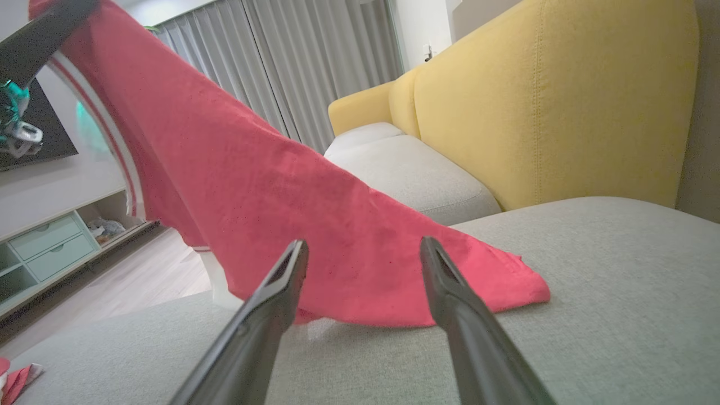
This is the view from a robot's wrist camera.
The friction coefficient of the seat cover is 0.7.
Give the 3D distance separating the spot at <527, 295> and the draped garment at <253, 186>. Give it in cm. Roughly is fine. Tell me briefly. 26 centimeters
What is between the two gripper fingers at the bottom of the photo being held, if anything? Nothing appears gripped; the fingers are open.
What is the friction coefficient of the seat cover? The friction coefficient of the seat cover is 0.7.
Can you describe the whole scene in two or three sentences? A red piece of fabric with white trim is stretched up from a light grey sofa seat, with its upper end by a dark arm-like object at the upper left. The sofa has a yellow backrest, and grey curtains hang in the background. Two dark gripper fingers reach in from the bottom of the view, and a low cabinet with drawers stands on the left.
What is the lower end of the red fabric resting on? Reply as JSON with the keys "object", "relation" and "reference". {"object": "red fabric", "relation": "on", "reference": "grey sofa seat"}
Distance of the draped garment at <253, 186> from the lens (cm)? Roughly is fine. Answer in a sentence. It's 23 centimeters away.
